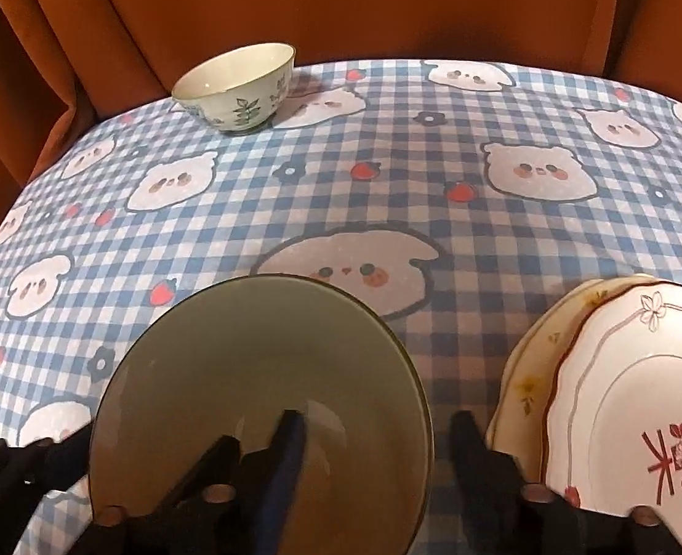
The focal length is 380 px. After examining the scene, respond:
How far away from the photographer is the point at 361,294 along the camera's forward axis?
0.232m

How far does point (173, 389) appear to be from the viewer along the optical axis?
134 millimetres

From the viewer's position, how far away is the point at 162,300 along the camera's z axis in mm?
254

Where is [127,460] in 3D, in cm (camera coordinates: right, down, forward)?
(-8.2, 6.5, 11.4)

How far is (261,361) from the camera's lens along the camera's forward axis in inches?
5.54

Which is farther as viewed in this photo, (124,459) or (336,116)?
(336,116)

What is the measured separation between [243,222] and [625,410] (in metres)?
0.280

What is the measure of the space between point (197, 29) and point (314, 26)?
0.498ft

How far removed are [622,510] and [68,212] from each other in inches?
21.70

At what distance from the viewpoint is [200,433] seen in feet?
0.441

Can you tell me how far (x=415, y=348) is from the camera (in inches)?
8.11

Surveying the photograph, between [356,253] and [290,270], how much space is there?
0.045 m

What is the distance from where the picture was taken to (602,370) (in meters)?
0.140

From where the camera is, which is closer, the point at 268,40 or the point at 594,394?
the point at 594,394

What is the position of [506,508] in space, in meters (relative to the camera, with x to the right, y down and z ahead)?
(0.035, 0.048, 0.064)

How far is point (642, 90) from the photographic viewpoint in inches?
13.28

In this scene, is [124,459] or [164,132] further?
[164,132]

